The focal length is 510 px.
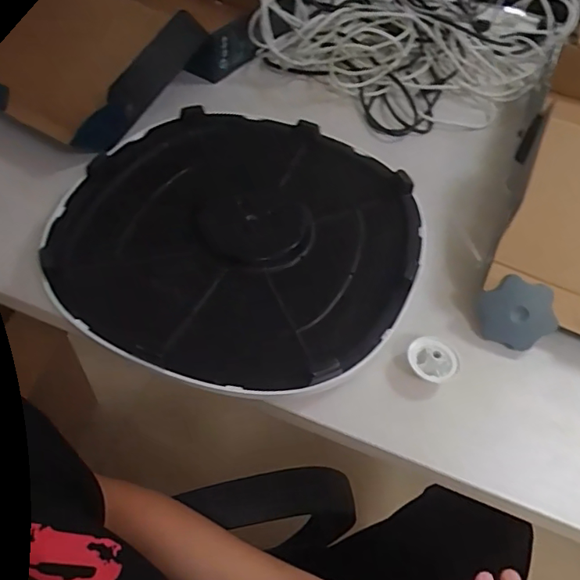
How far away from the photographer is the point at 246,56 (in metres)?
0.85

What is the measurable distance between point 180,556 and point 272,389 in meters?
0.18

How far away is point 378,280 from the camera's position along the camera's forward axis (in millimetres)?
543

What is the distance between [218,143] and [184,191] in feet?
0.31

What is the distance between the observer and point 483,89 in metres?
0.84

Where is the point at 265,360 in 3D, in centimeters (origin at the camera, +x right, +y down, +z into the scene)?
(-2.3, 6.5, 47.1)

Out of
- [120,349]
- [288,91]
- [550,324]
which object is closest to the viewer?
[120,349]

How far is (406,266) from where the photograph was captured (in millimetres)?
533

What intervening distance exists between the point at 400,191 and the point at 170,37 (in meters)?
0.42

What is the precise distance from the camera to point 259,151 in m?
0.68

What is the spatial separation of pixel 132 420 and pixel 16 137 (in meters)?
0.80

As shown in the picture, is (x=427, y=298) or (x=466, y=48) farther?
(x=466, y=48)

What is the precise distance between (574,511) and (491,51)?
31.34 inches

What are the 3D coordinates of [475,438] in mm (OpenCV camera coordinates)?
(175, 141, 483)

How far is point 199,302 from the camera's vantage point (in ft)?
1.73

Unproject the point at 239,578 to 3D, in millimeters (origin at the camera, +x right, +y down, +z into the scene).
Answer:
(-45, 259, 460)

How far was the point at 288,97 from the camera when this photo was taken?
0.82m

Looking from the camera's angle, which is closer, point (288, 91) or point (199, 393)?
point (288, 91)

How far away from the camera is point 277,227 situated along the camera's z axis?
1.993 ft

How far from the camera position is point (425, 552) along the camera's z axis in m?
0.75

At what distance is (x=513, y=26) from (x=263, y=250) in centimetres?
72.7

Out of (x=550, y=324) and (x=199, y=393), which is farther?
(x=199, y=393)

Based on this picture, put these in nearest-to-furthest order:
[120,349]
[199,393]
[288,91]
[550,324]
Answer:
[120,349] → [550,324] → [288,91] → [199,393]
